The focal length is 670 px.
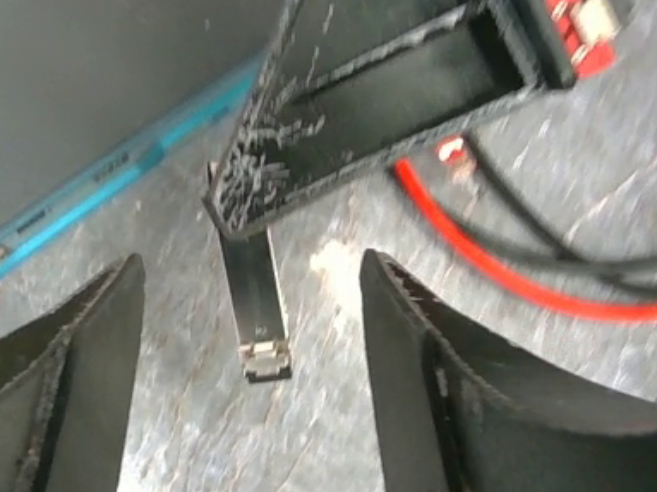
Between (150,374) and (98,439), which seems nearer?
(98,439)

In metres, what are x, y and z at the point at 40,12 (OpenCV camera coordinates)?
(-0.107, -0.087, 0.234)

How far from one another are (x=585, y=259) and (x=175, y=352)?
18.0cm

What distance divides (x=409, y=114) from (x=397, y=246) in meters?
0.141

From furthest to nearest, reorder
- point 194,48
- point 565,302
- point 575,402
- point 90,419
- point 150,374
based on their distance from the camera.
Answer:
point 565,302 → point 150,374 → point 194,48 → point 90,419 → point 575,402

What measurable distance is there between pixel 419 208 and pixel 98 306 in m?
0.201

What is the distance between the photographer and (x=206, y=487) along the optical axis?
268 millimetres

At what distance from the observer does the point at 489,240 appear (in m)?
0.298

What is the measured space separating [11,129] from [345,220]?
0.457ft

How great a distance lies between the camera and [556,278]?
305mm

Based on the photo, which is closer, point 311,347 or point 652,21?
point 311,347

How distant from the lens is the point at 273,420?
276mm

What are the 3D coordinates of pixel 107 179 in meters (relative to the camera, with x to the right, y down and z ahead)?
(-0.088, -0.026, 0.259)

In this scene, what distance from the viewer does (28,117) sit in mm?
229

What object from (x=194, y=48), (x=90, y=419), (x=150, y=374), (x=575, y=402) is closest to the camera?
(x=575, y=402)

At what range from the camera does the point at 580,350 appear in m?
0.304

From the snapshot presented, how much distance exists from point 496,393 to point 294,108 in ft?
0.322

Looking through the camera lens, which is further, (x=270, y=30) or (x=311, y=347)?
(x=311, y=347)

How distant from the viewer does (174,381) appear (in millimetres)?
270

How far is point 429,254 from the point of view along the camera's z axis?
29.7cm

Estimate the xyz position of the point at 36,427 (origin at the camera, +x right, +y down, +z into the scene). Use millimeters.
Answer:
(-34, 22, 78)

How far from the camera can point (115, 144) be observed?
234 millimetres

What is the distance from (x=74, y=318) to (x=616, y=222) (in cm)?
27.2
